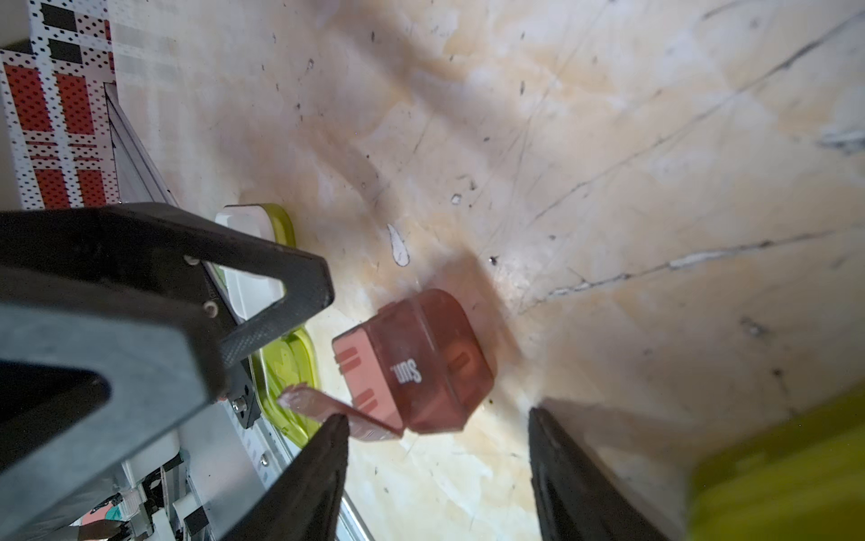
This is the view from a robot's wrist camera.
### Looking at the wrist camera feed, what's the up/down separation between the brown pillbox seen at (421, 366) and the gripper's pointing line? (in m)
up 0.022

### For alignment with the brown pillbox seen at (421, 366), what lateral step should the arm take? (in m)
left 0.005

